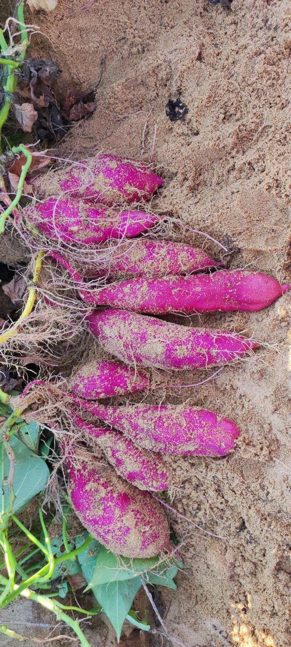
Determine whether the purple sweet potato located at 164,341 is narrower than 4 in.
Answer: yes
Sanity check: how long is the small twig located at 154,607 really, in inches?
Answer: I'd guess 2.9 in.
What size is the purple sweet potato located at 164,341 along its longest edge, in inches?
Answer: My estimate is 6.7 in.
